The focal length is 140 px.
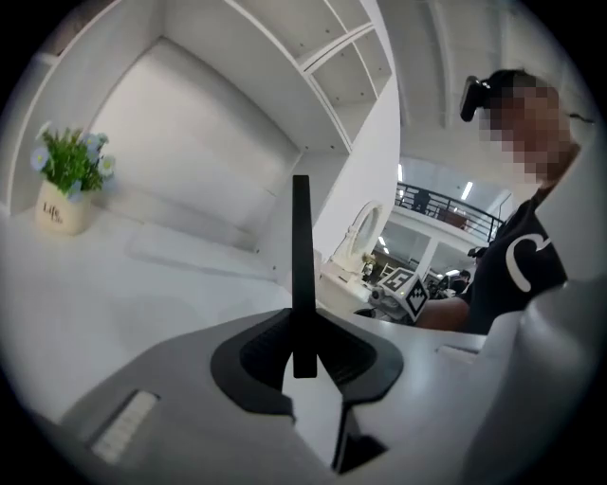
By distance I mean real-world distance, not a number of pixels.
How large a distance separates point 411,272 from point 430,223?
4.788m

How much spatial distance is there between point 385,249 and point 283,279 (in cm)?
586.4

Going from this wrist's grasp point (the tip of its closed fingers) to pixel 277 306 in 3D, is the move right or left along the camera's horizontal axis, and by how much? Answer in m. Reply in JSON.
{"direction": "left", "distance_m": 0.075}

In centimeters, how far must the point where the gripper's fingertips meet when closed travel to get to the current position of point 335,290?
95.2

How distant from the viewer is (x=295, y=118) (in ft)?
1.294

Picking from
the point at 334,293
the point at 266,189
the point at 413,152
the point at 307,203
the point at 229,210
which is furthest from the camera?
the point at 413,152

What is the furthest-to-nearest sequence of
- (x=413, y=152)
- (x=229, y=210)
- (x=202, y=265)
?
(x=413, y=152) > (x=229, y=210) > (x=202, y=265)

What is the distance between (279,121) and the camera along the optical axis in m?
0.443

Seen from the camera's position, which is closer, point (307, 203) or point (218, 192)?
point (307, 203)

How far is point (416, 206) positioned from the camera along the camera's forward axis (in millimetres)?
4072

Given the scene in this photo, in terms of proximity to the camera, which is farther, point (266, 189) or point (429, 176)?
point (429, 176)

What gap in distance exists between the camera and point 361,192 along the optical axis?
46.59 inches

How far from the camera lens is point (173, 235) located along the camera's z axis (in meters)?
0.326

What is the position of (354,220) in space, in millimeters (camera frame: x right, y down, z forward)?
(467, -194, 1275)

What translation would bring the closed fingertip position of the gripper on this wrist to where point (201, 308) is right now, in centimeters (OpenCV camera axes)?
(-18.4, 6.3, 9.3)

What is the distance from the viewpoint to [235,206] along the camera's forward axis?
0.507 meters

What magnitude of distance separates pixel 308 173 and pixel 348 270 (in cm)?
89.9

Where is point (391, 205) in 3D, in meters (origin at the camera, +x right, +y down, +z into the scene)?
(1.409, -0.583, 2.063)

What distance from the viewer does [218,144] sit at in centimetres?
37.6

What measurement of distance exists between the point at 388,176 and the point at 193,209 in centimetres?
194.1

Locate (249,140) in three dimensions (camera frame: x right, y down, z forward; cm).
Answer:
(-19.5, -36.6, 43.9)

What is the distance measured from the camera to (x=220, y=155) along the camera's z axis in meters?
0.397

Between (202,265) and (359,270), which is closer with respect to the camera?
(202,265)

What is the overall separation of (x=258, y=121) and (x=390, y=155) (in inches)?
63.10

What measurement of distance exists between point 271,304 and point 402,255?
232.56 inches

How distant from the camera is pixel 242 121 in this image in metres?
0.390

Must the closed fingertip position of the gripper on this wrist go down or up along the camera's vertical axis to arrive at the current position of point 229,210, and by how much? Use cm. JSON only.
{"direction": "up", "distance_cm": 16.8}
